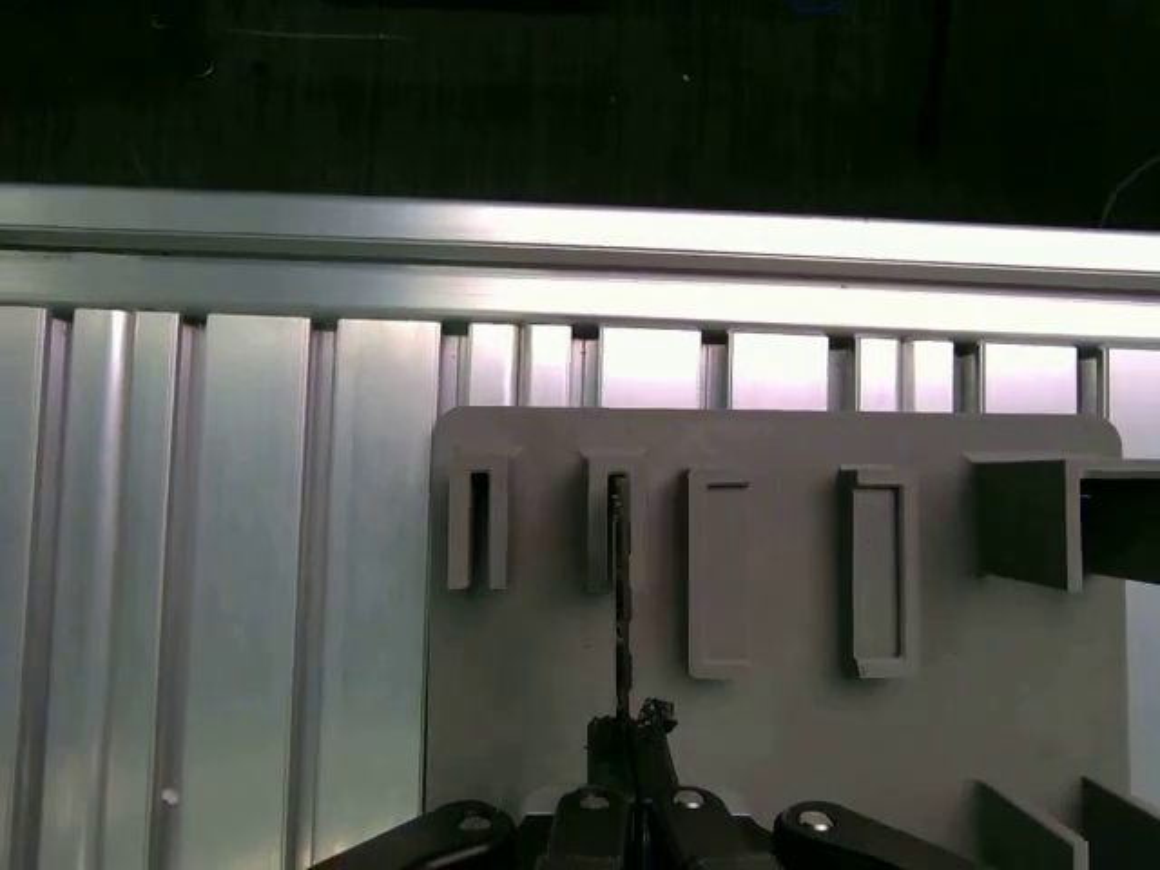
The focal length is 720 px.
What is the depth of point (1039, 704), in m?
0.211
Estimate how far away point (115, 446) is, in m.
0.212
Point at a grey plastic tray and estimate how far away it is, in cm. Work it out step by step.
Location: (823, 629)
Edges: (430, 624), (1124, 637)
Size in the image = √((1124 − 430)² + (637 − 624)²) = 694 px
Physical size ≈ 20.7 cm
Distance = focal length × physical size / size in the image = 720 × 20.7 / 694 = 21.5 cm
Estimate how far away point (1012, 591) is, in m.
0.212
